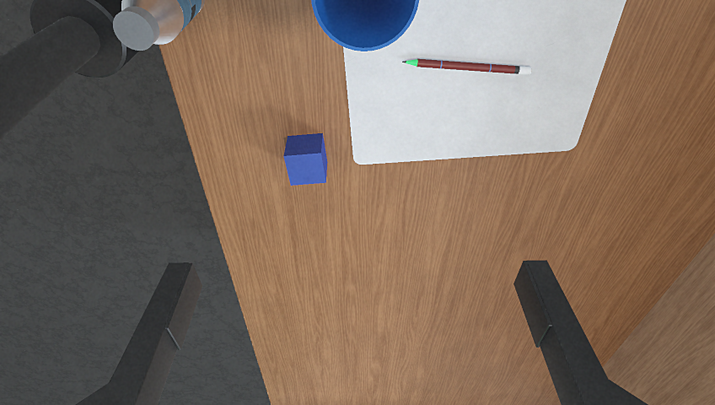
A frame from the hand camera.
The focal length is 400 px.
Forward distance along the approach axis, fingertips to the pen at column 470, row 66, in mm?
355 mm

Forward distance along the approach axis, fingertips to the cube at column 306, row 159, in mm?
315 mm

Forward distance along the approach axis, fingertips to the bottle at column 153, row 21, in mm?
251 mm

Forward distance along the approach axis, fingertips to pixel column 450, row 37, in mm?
364 mm

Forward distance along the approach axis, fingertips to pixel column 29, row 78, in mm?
220 mm

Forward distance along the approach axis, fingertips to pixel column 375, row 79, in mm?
362 mm

